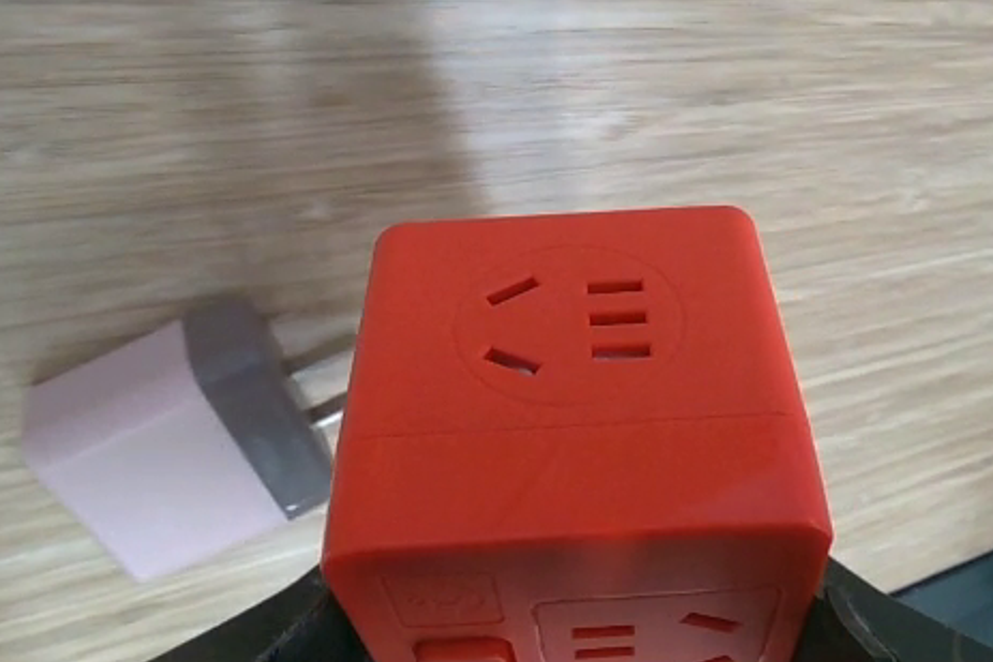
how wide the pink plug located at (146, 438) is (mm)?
59 millimeters
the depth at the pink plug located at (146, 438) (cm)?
14.7 centimeters
